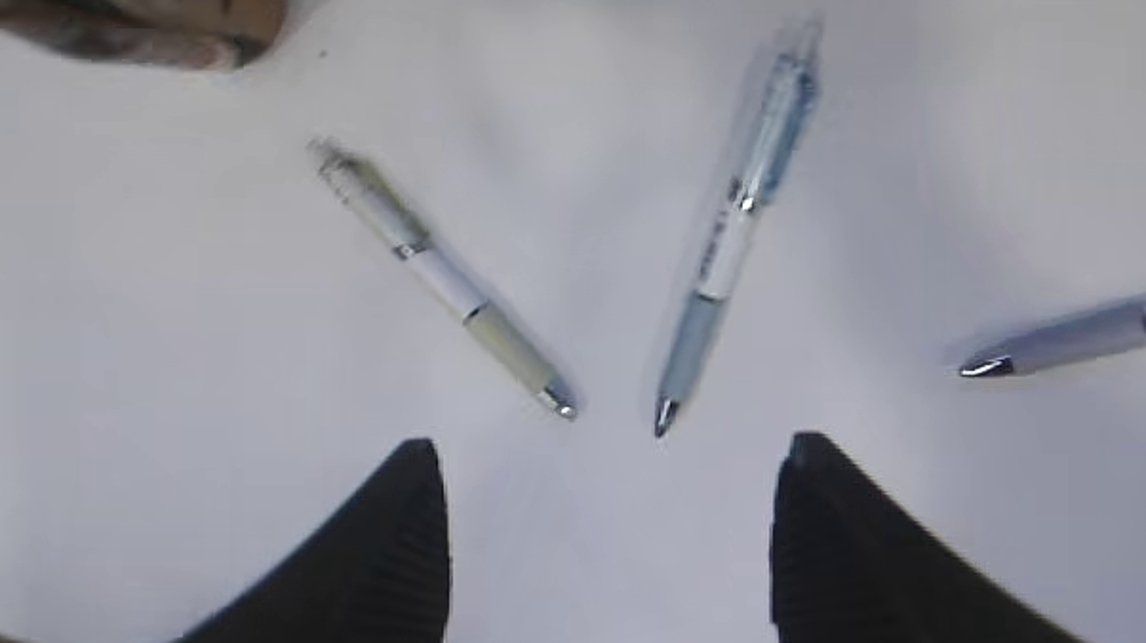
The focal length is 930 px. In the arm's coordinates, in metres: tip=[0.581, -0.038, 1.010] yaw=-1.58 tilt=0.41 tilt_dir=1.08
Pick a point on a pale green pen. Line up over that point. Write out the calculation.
Pale green pen: pixel (440, 278)
Where the gripper would land: (820, 200)
Offset right in the picture ~ -0.139 m
Offset up in the picture ~ -0.035 m
Picture right, in the arm's axes = (cos(yaw), sin(yaw)) = (cos(-1.58), sin(-1.58)) = (-0.009, -1.000)
Picture up, in the arm's axes = (-sin(yaw), cos(yaw)) = (1.000, -0.009)
Move = offset right * picture right + offset up * picture up = -0.139 * (-0.009, -1.000) + (-0.035) * (1.000, -0.009) = (-0.034, 0.139) m
Goal = tip + move = (0.581, -0.038) + (-0.034, 0.139) = (0.547, 0.101) m
Length of the move = sqrt((-0.034)**2 + 0.139**2) = 0.143 m
Lined up to begin with (within 0.02 m)? 0.143 >= 0.02, so no
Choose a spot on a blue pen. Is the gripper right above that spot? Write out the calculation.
Blue pen: pixel (733, 227)
Where the gripper would land: (820, 200)
Offset right in the picture ~ -0.028 m
Offset up in the picture ~ -0.009 m
Picture right, in the arm's axes = (cos(yaw), sin(yaw)) = (cos(-1.58), sin(-1.58)) = (-0.009, -1.000)
Picture up, in the arm's axes = (-sin(yaw), cos(yaw)) = (1.000, -0.009)
Move = offset right * picture right + offset up * picture up = -0.028 * (-0.009, -1.000) + (-0.009) * (1.000, -0.009) = (-0.009, 0.028) m
Goal = tip + move = (0.581, -0.038) + (-0.009, 0.028) = (0.572, -0.010) m
Length of the move = sqrt((-0.009)**2 + 0.028**2) = 0.029 m
Lined up (within 0.02 m)? 0.029 >= 0.02, so no
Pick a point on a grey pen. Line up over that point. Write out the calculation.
Grey pen: pixel (1095, 333)
Where the gripper would land: (820, 200)
Offset right in the picture ~ 0.085 m
Offset up in the picture ~ -0.035 m
Picture right, in the arm's axes = (cos(yaw), sin(yaw)) = (cos(-1.58), sin(-1.58)) = (-0.009, -1.000)
Picture up, in the arm's axes = (-sin(yaw), cos(yaw)) = (1.000, -0.009)
Move = offset right * picture right + offset up * picture up = 0.085 * (-0.009, -1.000) + (-0.035) * (1.000, -0.009) = (-0.036, -0.085) m
Goal = tip + move = (0.581, -0.038) + (-0.036, -0.085) = (0.545, -0.123) m
Length of the move = sqrt((-0.036)**2 + (-0.085)**2) = 0.092 m
Lined up to begin with (within 0.02 m)? 0.092 >= 0.02, so no
